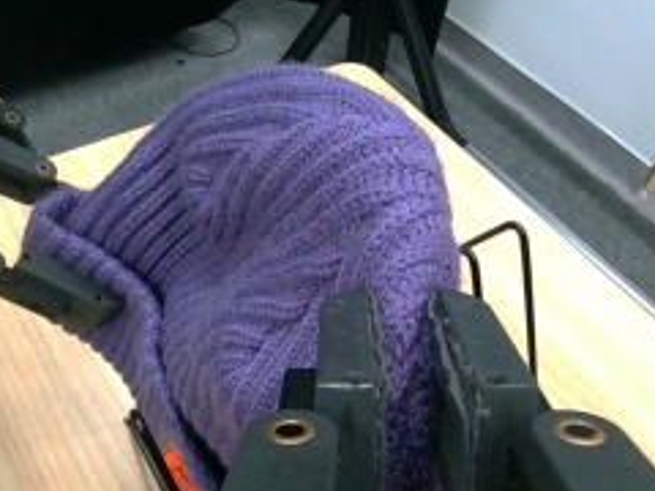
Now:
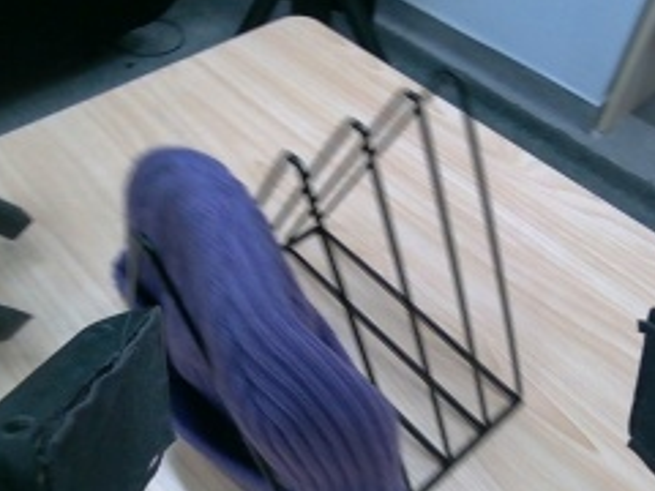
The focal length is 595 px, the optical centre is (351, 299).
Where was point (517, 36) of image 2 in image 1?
[576, 83]
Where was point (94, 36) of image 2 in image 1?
[149, 30]
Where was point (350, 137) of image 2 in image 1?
hidden
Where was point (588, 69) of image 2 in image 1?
[645, 127]
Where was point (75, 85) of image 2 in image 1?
[124, 77]
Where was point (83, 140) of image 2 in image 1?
hidden
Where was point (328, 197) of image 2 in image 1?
hidden
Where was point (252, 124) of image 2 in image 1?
hidden
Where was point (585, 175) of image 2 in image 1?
[627, 235]
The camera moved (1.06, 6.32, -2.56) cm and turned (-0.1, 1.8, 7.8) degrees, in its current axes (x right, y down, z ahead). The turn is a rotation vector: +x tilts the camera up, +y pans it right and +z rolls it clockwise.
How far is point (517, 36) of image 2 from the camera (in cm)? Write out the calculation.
In image 1: (576, 83)
Lens distortion: small
Without the rotation = (576, 83) rotated by (0.1, -1.8, -7.8) degrees = (524, 57)
Shift in y = 57 - 36 = 21 px
Pixels from centre = 57 - 299 = -242 px
Depth = (focal length · move down - pixels from centre · move ahead) / shift = (595 · 6.32 - (-242) · (-2.56)) / 21 = (3760.4 - 619.52) / 21 = 3140.88 / 21 = 149.6 cm
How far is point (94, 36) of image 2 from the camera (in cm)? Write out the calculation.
In image 1: (149, 30)
Lens distortion: small
Without the rotation = (149, 30) rotated by (0.1, -1.8, -7.8) degrees = (92, 57)
Shift in y = 57 - 36 = 21 px
Pixels from centre = 57 - 299 = -242 px
Depth = (focal length · move down - pixels from centre · move ahead) / shift = (595 · 6.32 - (-242) · (-2.56)) / 21 = (3760.4 - 619.52) / 21 = 3140.88 / 21 = 149.6 cm
